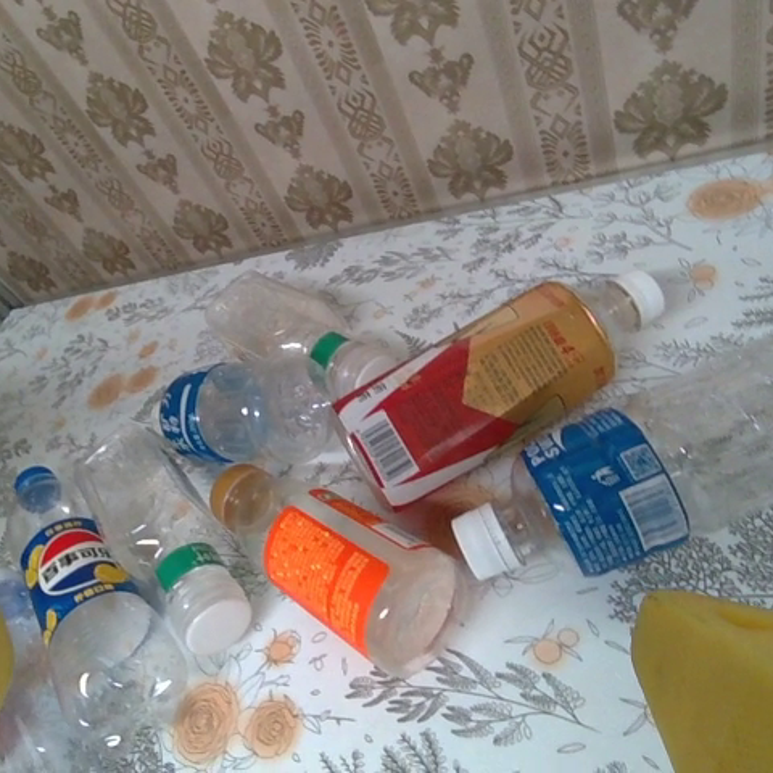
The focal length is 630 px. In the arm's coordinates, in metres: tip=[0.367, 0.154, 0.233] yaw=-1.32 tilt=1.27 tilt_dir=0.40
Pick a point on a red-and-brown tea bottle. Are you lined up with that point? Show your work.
Red-and-brown tea bottle: pixel (487, 388)
Spot straight below the gripper: below the image
Offset right in the image ≈ 0.020 m
Offset up in the image ≈ 0.176 m
Image right, in the arm's axes = (cos(yaw), sin(yaw)) = (cos(-1.32), sin(-1.32)) = (0.248, -0.969)
Image up, in the arm's axes = (-sin(yaw), cos(yaw)) = (0.969, 0.248)
Move = offset right × image right + offset up × image up = 0.020 × (0.248, -0.969) + 0.176 × (0.969, 0.248) = (0.176, 0.024) m
New position = tip + move = (0.367, 0.154) + (0.176, 0.024) = (0.543, 0.178) m
Length of the move = √(0.176² + 0.024²) = 0.178 m
Lined up (within 0.02 m)? 0.178 ≥ 0.02, so no
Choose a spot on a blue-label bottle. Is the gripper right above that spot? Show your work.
Blue-label bottle: pixel (599, 491)
Spot straight below the gripper: below the image
Offset right in the image ≈ 0.052 m
Offset up in the image ≈ 0.104 m
Image right, in the arm's axes = (cos(yaw), sin(yaw)) = (cos(-1.32), sin(-1.32)) = (0.248, -0.969)
Image up, in the arm's axes = (-sin(yaw), cos(yaw)) = (0.969, 0.248)
Move = offset right × image right + offset up × image up = 0.052 × (0.248, -0.969) + 0.104 × (0.969, 0.248) = (0.114, -0.025) m
New position = tip + move = (0.367, 0.154) + (0.114, -0.025) = (0.481, 0.129) m
Length of the move = √(0.114² + (-0.025)²) = 0.117 m
Lined up (within 0.02 m)? 0.117 ≥ 0.02, so no
